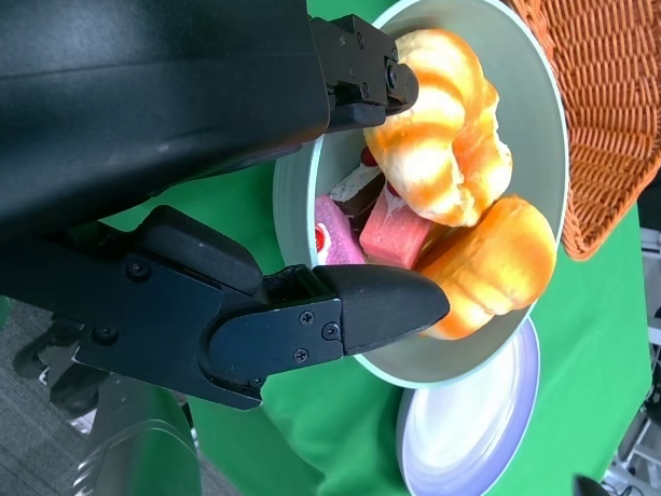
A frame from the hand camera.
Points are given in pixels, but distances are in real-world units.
[request] Say how far the spot at pixel (579,386) is from the spot at pixel (421,295). A rough figure will do.
[reply] Roughly 587 mm
[request] What's the camera depth reading for the spot at pixel (579,386)? A rough figure will do.
[reply] Roughly 566 mm
[request] If I'm looking through this camera, how far away is the spot at pixel (603,204)? A rough figure will do.
[reply] Roughly 361 mm
[request] Guess how far the spot at pixel (198,286) is from the lens. A rough figure will do.
[reply] Roughly 76 mm
[request] Depth check: which is nearer the camera, the spot at pixel (360,335) or the spot at pixel (223,93)?
[reply] The spot at pixel (223,93)
